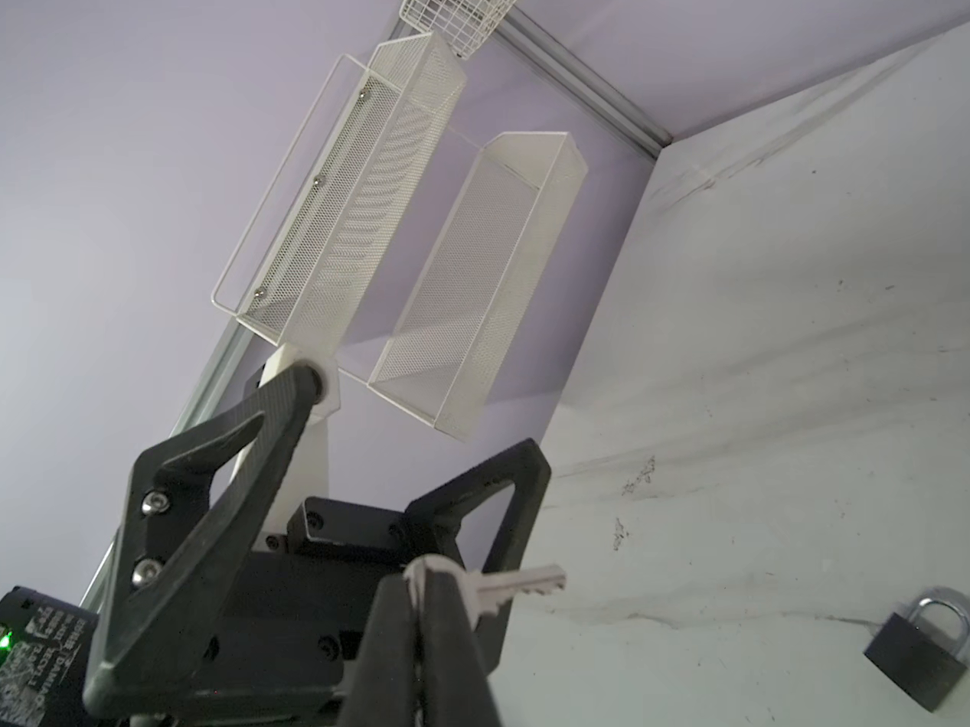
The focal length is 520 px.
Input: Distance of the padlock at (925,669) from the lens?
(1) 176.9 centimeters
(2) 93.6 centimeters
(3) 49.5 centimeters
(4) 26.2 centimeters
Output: (4) 26.2 centimeters
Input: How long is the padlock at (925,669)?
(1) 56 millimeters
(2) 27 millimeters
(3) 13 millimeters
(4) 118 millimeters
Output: (1) 56 millimeters
